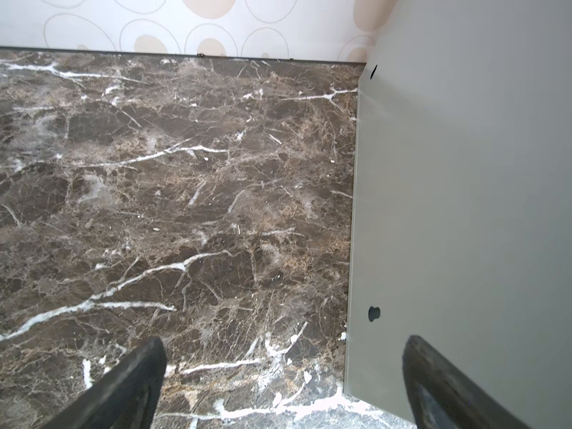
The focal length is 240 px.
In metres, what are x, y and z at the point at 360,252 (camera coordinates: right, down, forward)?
(0.098, 0.047, 0.321)

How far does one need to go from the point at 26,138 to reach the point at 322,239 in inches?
16.67

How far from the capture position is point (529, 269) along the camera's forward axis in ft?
0.425

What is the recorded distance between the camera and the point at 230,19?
17.66 inches

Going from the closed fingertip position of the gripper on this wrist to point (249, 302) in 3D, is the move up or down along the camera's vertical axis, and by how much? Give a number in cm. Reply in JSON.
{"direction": "down", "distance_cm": 4.9}

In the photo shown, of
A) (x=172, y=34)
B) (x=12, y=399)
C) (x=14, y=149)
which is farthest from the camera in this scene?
(x=172, y=34)

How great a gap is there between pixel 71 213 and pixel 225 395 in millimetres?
271

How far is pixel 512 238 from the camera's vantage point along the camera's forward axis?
14.1cm

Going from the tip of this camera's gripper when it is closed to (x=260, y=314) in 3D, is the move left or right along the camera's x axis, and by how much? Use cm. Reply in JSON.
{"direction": "left", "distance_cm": 2.9}

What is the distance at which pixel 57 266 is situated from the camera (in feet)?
0.870

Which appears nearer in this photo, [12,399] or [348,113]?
[12,399]

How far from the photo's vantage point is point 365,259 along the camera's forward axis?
303 mm

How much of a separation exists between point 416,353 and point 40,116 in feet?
1.645

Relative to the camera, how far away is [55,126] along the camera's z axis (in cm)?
33.4

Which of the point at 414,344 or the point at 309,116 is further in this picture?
the point at 309,116

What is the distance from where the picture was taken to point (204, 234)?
0.315 m

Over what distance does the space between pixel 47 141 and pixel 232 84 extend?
11.23 inches

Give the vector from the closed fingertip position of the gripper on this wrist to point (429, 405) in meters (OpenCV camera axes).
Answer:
(0.050, 0.009, -0.014)

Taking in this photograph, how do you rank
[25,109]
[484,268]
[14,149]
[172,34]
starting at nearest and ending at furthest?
1. [484,268]
2. [14,149]
3. [25,109]
4. [172,34]

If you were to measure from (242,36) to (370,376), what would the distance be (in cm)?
56.3

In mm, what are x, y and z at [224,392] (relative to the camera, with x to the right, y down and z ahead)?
(-65, 174, 250)

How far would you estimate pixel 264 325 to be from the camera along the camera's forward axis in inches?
11.20

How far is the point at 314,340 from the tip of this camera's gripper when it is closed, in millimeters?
218

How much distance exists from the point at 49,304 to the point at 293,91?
0.462 m

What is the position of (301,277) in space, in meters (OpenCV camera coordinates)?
(0.021, 0.078, 0.317)

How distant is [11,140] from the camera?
0.313 m
